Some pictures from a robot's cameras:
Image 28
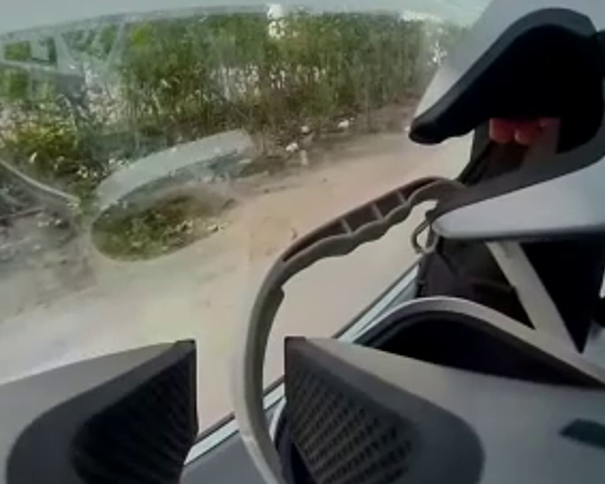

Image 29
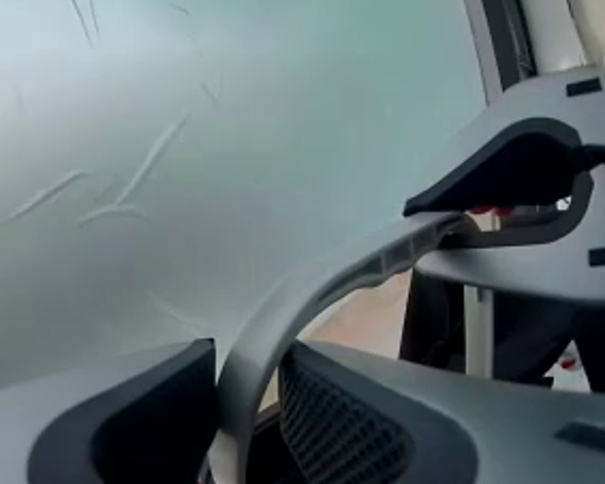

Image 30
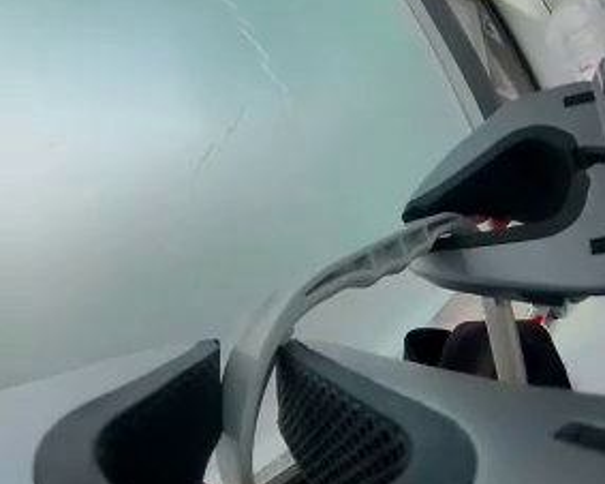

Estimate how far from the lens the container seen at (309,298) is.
112 millimetres
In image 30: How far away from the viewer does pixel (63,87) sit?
378 millimetres
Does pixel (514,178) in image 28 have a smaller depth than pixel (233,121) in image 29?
yes
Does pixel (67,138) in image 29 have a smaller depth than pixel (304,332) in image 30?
yes
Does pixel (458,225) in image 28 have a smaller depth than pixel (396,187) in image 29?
yes
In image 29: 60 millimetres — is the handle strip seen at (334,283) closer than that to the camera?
no
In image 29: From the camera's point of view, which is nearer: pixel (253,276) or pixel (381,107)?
pixel (253,276)
